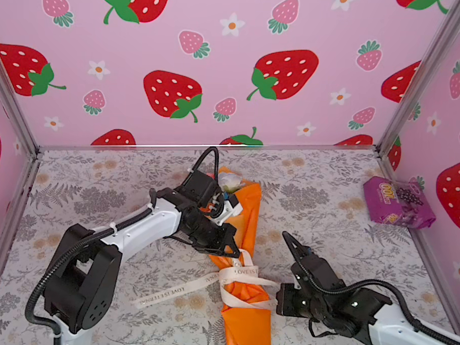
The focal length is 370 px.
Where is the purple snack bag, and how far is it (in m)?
(397, 203), 1.021 m
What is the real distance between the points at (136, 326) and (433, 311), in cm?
71.5
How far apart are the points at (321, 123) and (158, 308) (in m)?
0.786
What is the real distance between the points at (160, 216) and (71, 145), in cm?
75.8
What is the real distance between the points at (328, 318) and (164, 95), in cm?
77.1
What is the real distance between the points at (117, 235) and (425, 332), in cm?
46.4
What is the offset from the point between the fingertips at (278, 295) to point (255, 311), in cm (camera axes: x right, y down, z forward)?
-6.0, 2.7, -3.1
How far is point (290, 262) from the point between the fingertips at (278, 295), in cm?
13.6
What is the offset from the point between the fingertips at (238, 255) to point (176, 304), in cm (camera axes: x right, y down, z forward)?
-14.6, 12.6, 3.1
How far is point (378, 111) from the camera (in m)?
1.171
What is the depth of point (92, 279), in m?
0.508
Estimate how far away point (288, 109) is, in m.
1.164
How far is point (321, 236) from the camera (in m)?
1.027
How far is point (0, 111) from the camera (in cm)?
110.8
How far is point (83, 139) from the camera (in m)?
1.248
